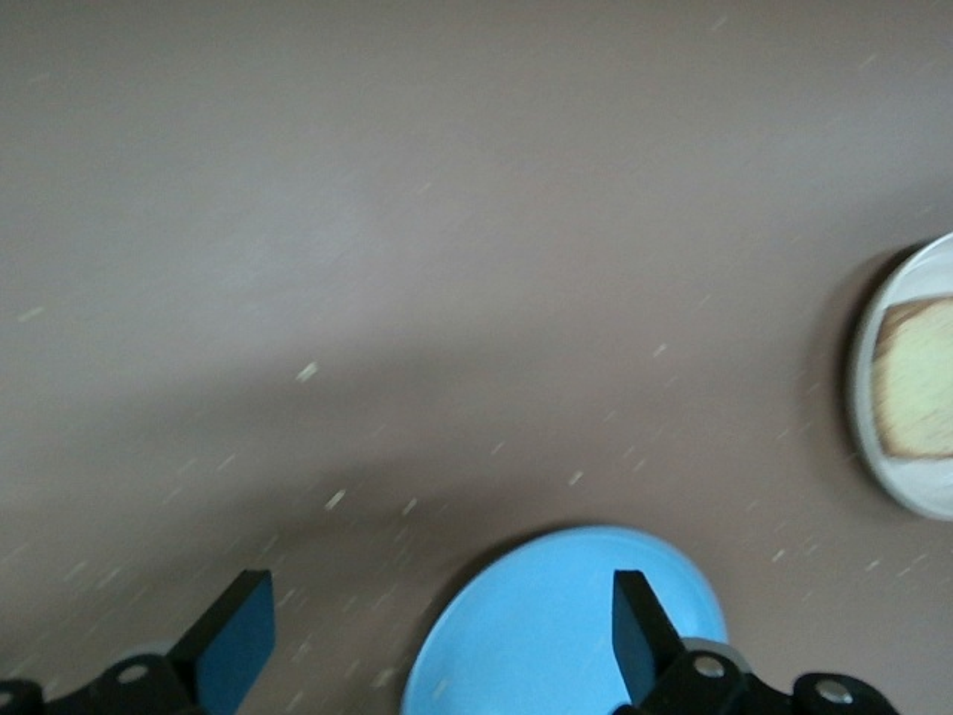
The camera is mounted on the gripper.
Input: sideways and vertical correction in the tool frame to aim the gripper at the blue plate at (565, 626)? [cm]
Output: Right 6 centimeters, down 11 centimeters.
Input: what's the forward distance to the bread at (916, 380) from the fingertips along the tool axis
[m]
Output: 0.23 meters.
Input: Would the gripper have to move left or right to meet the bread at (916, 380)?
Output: Right.
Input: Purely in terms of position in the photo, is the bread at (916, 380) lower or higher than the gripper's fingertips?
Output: Higher.
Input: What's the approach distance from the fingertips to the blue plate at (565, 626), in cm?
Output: 17 centimeters.
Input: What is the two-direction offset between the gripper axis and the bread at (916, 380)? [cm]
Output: Right 31 centimeters, up 3 centimeters.
